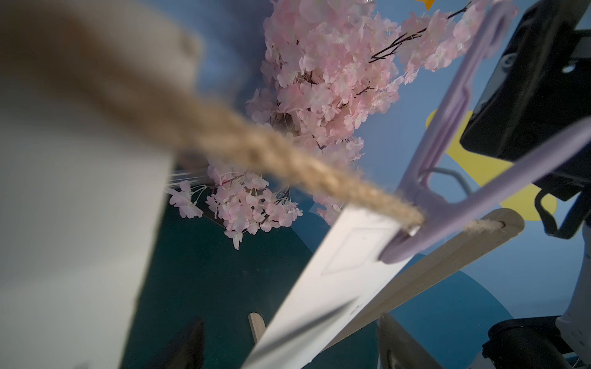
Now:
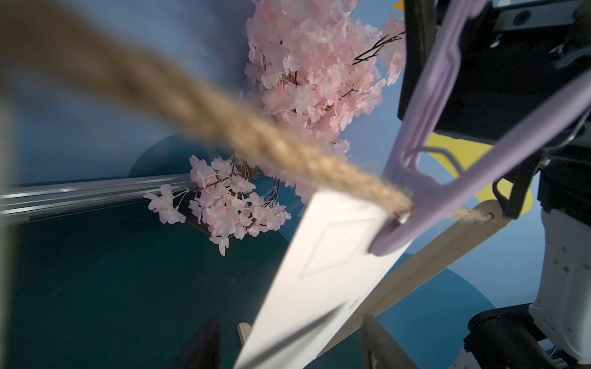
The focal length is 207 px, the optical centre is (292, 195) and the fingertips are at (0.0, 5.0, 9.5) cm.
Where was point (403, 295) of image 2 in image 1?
[411, 296]
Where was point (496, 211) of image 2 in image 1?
[508, 219]
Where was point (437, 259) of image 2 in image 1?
[445, 264]
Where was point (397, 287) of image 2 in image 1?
[405, 289]
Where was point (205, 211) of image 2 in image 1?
[221, 206]
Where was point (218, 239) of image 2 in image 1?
[232, 234]
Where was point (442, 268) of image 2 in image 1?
[451, 272]
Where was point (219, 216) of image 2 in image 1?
[234, 212]
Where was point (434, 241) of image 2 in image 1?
[443, 246]
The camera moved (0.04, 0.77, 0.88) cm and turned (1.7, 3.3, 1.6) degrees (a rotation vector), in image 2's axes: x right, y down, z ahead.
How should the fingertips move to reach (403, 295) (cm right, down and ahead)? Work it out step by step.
Same point in image 1: (411, 296)
Lens distortion: small
Corrected for the turn = (411, 296) rotated by (-1.7, -3.3, -1.6) degrees = (400, 297)
Parallax in x = 400 - 403 = -3 px, too small to triangulate
Depth ≈ 24.4 cm
Right of the camera ≈ 13.1 cm
Down from the camera ≈ 10.9 cm
Offset = (right, down, depth) - fingertips = (13.1, 10.9, 24.4) - (0.0, 5.0, 9.5) = (13.1, 5.9, 14.9) cm
Would closing now pinch that exact spot? no
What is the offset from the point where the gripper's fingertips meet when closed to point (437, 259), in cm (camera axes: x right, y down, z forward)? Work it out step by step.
Same point in image 1: (445, 264)
Lens distortion: small
Corrected for the turn = (445, 264) rotated by (-1.7, -3.3, -1.6) degrees = (431, 264)
Parallax in x = 431 - 437 = -6 px, too small to triangulate
Depth ≈ 21.9 cm
Right of the camera ≈ 15.4 cm
Down from the camera ≈ 6.3 cm
Offset = (right, down, depth) - fingertips = (15.4, 6.3, 21.9) - (0.0, 5.0, 9.5) = (15.4, 1.3, 12.4) cm
Would closing now pinch that exact spot? no
